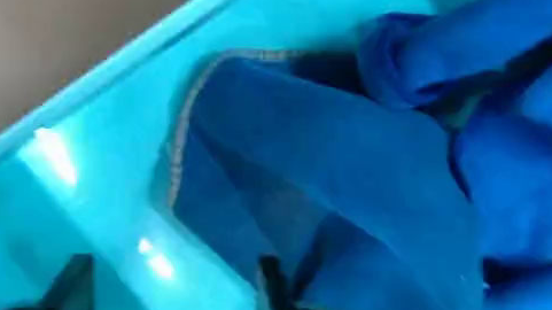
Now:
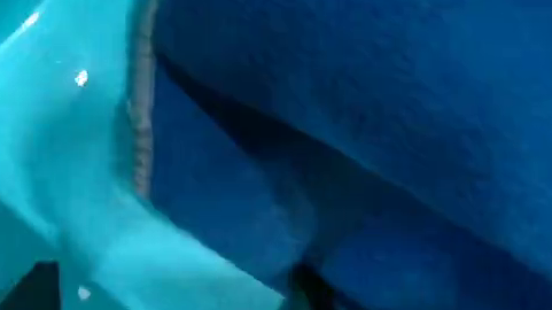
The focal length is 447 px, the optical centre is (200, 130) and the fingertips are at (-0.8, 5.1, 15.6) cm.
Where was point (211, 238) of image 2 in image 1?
[210, 237]
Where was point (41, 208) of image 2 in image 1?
[90, 215]
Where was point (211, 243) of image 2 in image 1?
[210, 242]
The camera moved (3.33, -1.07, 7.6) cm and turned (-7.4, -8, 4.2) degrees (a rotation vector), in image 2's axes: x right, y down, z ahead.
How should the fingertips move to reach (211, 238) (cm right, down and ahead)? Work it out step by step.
Match in image 1: (210, 237)
Lens distortion: small
With the camera's turn undone = (210, 237) rotated by (7.4, 8, -4.2) degrees = (278, 175)
Disparity in x = 278 - 211 = 67 px
Pixels from centre = 278 - 200 = 78 px
Depth = (focal length * move right - pixels from centre * move ahead) / disparity = (447 * 3.33 - 78 * 7.6) / 67 = (1488.51 - 592.8) / 67 = 895.71 / 67 = 13.4 cm
Right of the camera = (x - centre x) * depth / focal length = (211 - 200) * 13.4 / 447 = 0.3 cm
Down from the camera = (y - centre y) * depth / focal length = (238 - 130) * 13.4 / 447 = 3.2 cm
Offset = (right, down, depth) - fingertips = (0.3, 3.2, 13.4) - (-0.8, 5.1, 15.6) = (1.1, -1.9, -2.2) cm
Would closing now pinch that exact spot? no
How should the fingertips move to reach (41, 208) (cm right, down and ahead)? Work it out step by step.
Match in image 1: (90, 215)
Lens distortion: small
With the camera's turn undone = (90, 215) rotated by (7.4, 8, -4.2) degrees = (160, 160)
Disparity in x = 160 - 41 = 119 px
Pixels from centre = 160 - 200 = -40 px
Depth = (focal length * move right - pixels from centre * move ahead) / disparity = (447 * 3.33 - (-40) * 7.6) / 119 = (1488.51 - (-304)) / 119 = 1792.51 / 119 = 15.1 cm
Right of the camera = (x - centre x) * depth / focal length = (41 - 200) * 15.1 / 447 = -5.4 cm
Down from the camera = (y - centre y) * depth / focal length = (208 - 130) * 15.1 / 447 = 2.6 cm
Offset = (right, down, depth) - fingertips = (-5.4, 2.6, 15.1) - (-0.8, 5.1, 15.6) = (-4.6, -2.5, -0.5) cm
Would closing now pinch that exact spot? no
